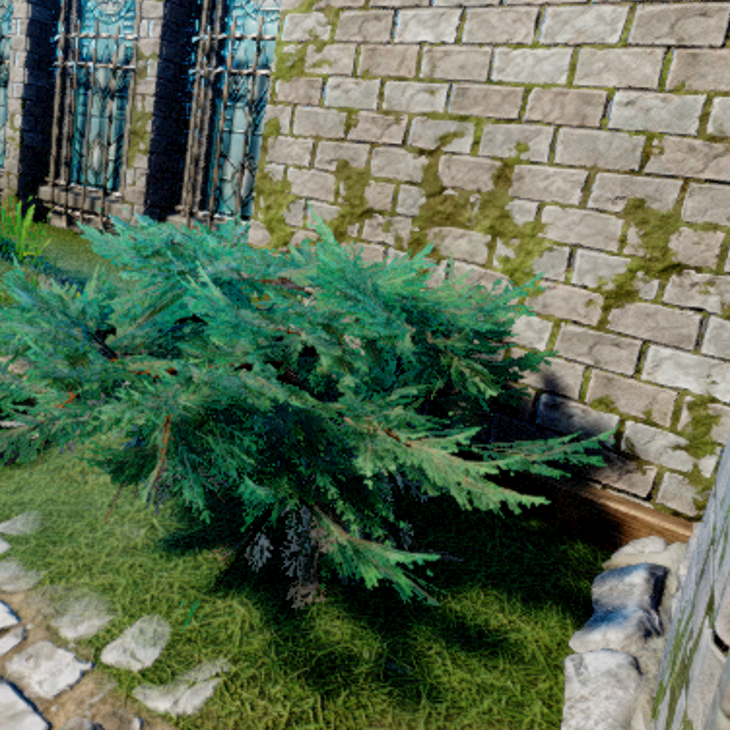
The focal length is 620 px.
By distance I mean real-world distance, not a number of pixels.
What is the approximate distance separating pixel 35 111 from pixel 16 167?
3.18ft

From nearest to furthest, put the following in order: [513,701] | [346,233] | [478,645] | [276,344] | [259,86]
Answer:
[513,701]
[478,645]
[276,344]
[346,233]
[259,86]

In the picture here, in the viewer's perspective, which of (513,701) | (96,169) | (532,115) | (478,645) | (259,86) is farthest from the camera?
(96,169)

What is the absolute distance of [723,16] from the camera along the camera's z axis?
275 centimetres

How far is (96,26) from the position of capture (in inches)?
314

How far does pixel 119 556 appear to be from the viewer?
2618 mm

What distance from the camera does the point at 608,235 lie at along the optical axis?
3135mm

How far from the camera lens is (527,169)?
127 inches

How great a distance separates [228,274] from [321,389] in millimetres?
695

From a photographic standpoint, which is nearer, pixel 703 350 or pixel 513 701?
pixel 513 701

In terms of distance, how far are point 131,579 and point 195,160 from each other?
6.38m

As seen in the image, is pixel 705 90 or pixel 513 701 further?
pixel 705 90

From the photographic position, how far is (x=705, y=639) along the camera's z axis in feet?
4.51

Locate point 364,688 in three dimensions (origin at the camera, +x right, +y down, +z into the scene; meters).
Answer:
(-0.02, 1.00, 2.12)

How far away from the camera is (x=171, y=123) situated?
7.91m

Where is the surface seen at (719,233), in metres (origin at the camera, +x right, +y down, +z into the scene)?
(1.54, -0.60, 2.94)

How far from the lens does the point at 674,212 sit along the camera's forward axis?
2994 millimetres

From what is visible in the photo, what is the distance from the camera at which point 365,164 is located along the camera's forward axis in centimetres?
362

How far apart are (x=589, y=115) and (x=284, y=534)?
2.45m

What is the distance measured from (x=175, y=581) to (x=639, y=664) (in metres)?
1.64

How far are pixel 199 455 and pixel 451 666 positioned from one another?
1102 millimetres

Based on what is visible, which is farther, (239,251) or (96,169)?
(96,169)

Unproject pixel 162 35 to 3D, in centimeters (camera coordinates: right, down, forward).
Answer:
(-263, -427, 733)
